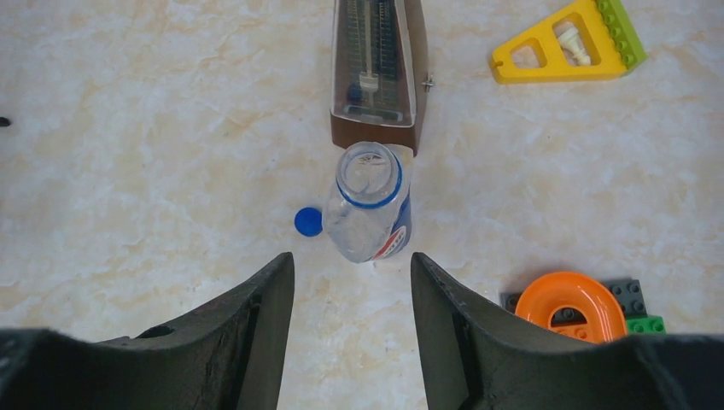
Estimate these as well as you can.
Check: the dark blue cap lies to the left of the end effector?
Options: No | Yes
Yes

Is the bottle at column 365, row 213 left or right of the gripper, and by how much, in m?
0.006 m right

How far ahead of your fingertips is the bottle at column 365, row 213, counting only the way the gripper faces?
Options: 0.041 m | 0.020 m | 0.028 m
0.041 m

